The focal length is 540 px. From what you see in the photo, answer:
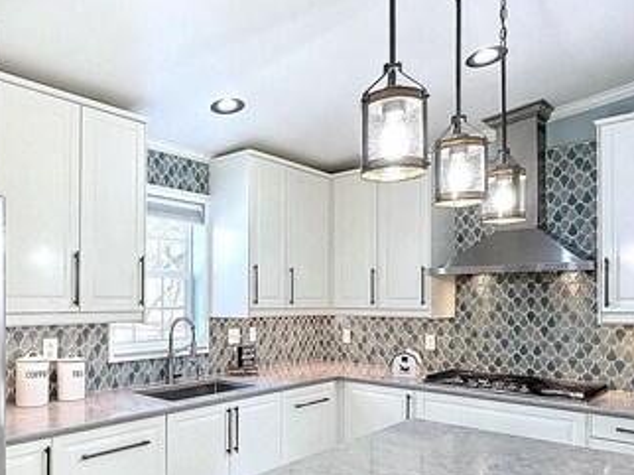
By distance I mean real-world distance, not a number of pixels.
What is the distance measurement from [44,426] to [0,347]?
26.0 inches

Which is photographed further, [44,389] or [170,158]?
[170,158]

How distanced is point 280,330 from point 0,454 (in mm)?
2816

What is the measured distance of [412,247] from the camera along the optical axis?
401 centimetres

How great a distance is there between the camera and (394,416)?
360 cm

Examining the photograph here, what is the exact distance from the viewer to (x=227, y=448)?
2924 millimetres

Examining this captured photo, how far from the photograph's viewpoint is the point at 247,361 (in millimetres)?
3801

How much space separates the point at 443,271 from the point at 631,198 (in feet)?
3.42

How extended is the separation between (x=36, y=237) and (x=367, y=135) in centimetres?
174

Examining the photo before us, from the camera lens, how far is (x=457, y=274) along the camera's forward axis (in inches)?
155

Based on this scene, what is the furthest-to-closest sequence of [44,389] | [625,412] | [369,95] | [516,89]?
1. [516,89]
2. [625,412]
3. [44,389]
4. [369,95]

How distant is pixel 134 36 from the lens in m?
2.39

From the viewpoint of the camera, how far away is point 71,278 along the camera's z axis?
248 centimetres

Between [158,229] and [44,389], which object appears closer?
[44,389]

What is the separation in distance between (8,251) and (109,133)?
0.84 metres

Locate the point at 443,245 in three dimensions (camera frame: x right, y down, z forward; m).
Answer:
(0.85, 0.08, 4.05)

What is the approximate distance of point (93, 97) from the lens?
288 cm

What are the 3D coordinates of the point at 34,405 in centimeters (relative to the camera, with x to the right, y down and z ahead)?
(-138, 82, 239)

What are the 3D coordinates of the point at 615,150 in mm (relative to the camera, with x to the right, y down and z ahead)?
(1566, -437, 3327)

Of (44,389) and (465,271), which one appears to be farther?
(465,271)

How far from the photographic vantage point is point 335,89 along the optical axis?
3.24m

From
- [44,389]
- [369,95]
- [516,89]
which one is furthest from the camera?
[516,89]

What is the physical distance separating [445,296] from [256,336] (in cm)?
139
